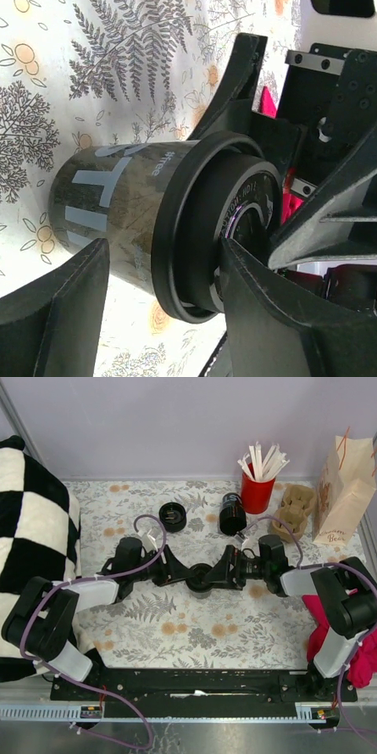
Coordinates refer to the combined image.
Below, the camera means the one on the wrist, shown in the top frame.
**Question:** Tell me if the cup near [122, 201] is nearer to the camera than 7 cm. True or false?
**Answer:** False

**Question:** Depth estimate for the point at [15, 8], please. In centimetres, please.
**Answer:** The point at [15, 8] sits about 17.8 cm away.

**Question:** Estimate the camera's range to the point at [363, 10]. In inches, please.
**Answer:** About 8.4 in.

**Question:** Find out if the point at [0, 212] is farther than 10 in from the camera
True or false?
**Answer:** False

